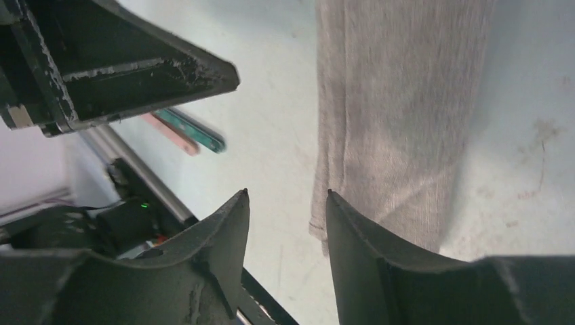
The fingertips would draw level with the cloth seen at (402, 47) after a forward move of 5.6 cm.
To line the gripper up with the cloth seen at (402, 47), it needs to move 5.8 cm right.
